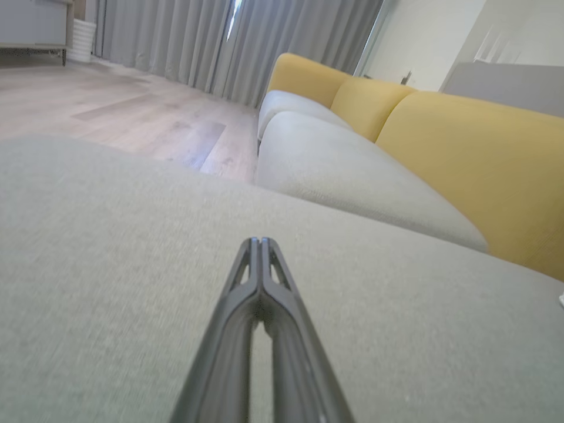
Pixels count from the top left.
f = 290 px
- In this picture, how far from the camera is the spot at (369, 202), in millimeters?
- The camera is 674 mm from the spot at (369, 202).
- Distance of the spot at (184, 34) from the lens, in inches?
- The camera is 123.5 in from the spot at (184, 34).
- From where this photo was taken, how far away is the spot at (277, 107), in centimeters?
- The depth is 175.6 cm.
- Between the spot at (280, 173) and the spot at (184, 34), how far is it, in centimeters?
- Close to 321.2 cm.
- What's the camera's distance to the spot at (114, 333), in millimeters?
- Its depth is about 156 mm.
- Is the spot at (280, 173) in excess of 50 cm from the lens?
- yes
